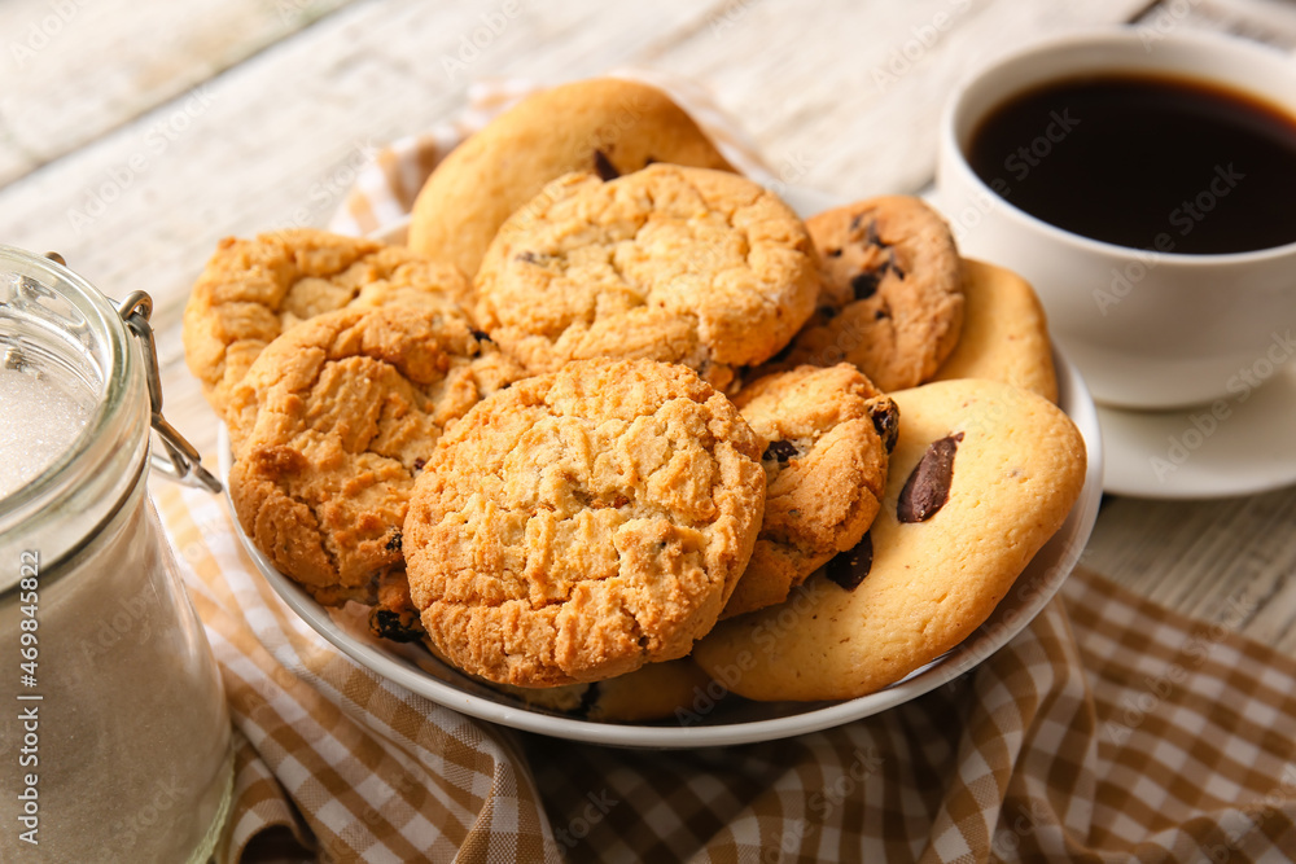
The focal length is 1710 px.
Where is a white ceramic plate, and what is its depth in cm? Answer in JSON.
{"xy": [732, 709], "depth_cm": 39.1}
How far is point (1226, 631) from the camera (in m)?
0.452
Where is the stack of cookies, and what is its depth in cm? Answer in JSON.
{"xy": [638, 422], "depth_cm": 36.7}
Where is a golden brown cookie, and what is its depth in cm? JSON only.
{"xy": [919, 547], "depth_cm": 37.0}
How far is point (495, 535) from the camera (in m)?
0.361
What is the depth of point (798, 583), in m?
0.368
